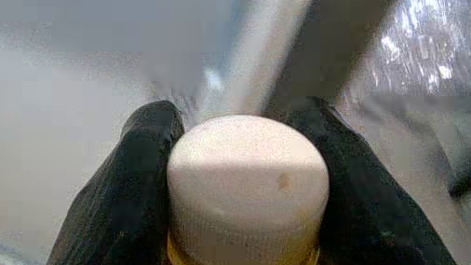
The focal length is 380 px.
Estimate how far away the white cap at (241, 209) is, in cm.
6.5
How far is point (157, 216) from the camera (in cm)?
6.2
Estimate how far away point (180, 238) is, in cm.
6.7
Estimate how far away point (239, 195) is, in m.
0.062
